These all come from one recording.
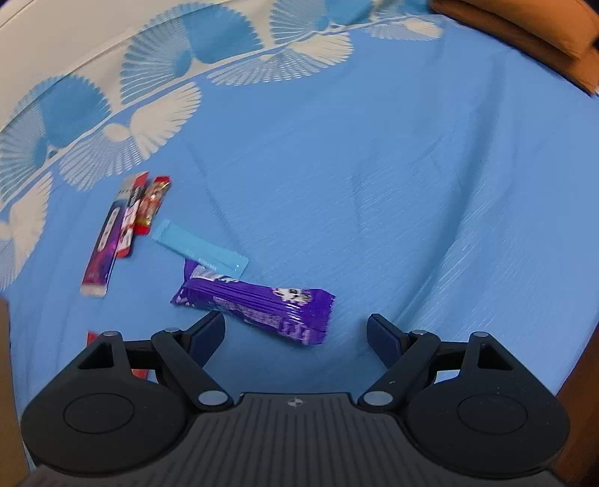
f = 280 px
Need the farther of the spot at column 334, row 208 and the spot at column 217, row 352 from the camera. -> the spot at column 334, row 208
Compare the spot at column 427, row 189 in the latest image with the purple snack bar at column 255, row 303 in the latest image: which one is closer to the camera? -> the purple snack bar at column 255, row 303 in the latest image
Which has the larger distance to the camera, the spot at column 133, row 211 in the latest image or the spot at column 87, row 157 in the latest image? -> the spot at column 87, row 157 in the latest image
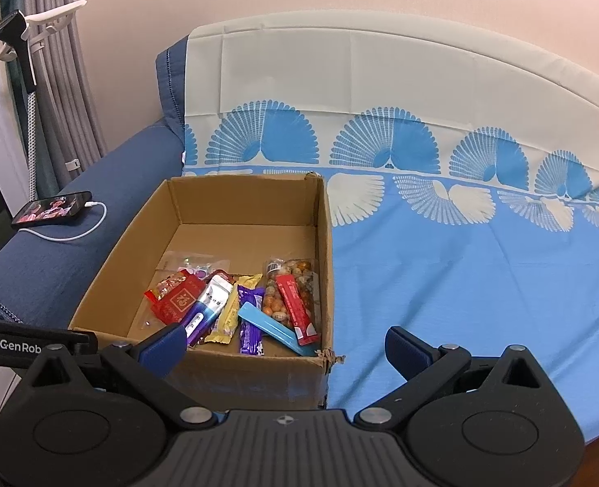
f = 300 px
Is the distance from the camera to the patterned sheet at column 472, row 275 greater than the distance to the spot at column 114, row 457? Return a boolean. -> true
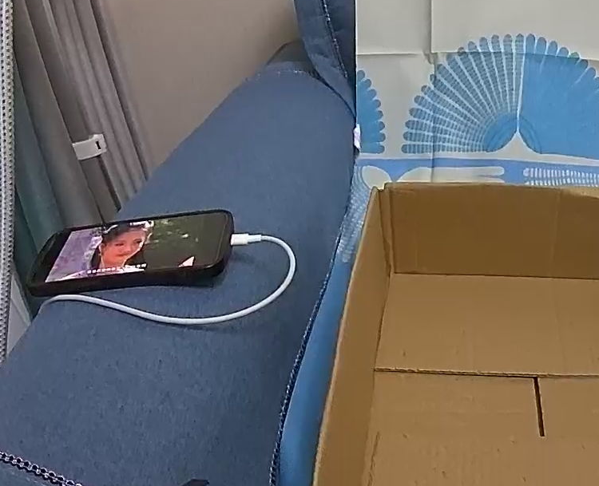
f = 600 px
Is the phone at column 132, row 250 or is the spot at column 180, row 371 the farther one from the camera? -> the phone at column 132, row 250
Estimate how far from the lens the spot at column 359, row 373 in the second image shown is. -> 35.8 cm
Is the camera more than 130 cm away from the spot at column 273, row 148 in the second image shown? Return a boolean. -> false
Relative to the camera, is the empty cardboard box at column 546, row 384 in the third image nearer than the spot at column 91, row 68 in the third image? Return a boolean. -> true
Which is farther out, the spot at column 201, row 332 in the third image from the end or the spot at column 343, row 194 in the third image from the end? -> the spot at column 343, row 194 in the third image from the end
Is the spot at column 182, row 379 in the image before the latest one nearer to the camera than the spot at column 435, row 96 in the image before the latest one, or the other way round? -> the spot at column 182, row 379 in the image before the latest one
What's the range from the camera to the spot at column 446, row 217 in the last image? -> 54.1 cm
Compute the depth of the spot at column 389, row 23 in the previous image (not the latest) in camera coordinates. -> 57.3 cm
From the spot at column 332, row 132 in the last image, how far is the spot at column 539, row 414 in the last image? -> 40.9 cm
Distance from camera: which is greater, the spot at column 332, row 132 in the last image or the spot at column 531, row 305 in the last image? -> the spot at column 332, row 132 in the last image
